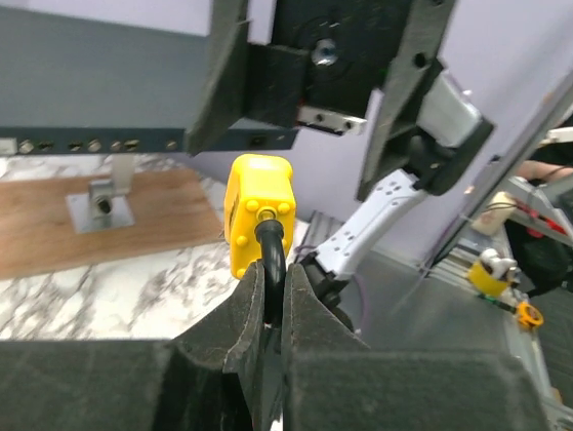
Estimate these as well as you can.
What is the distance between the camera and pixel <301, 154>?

~0.912 metres.

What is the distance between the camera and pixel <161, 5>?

~0.802 metres.

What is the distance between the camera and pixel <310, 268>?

~0.653 metres.

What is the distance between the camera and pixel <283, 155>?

~0.926 metres.

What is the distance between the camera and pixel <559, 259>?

~1.554 metres.

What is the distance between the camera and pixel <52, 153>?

~0.465 metres.

